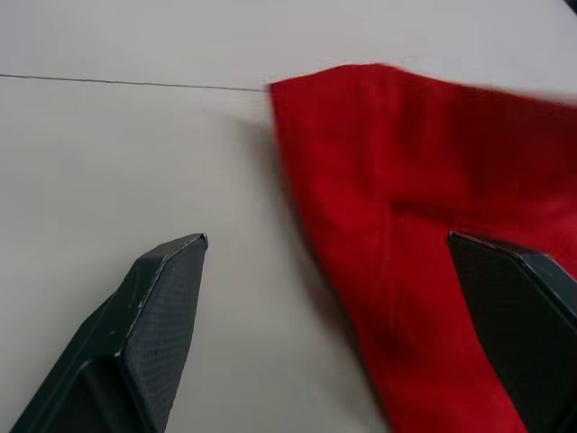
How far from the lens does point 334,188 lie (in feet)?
0.408

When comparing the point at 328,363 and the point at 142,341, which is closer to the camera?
the point at 142,341

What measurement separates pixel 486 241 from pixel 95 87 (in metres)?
0.127

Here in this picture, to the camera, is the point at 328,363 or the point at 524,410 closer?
the point at 524,410

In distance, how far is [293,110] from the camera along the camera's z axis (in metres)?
0.134

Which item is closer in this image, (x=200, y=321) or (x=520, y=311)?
(x=520, y=311)

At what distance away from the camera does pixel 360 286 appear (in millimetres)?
112

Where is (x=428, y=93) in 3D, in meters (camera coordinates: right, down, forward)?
(0.051, -0.044, 0.128)

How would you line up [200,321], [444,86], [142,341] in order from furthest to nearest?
[444,86] > [200,321] > [142,341]

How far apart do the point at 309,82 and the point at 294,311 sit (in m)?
0.086

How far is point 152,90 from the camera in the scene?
0.127 meters

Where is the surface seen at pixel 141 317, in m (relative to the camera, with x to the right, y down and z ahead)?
(-0.025, 0.017, 0.060)

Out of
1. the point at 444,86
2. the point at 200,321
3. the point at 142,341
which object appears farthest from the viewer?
the point at 444,86

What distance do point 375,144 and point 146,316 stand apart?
0.104m

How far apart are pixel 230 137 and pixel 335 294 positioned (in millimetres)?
66

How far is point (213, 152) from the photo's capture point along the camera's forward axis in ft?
0.405

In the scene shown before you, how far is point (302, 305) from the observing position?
109 millimetres

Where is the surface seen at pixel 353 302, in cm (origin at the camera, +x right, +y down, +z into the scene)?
(2.0, 2.7, 11.2)

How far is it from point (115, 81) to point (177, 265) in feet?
0.268

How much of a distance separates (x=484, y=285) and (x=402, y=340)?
0.033 meters

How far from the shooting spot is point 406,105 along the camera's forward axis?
0.434ft

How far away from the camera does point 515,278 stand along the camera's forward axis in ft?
0.228

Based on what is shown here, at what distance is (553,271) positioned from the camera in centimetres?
6.5
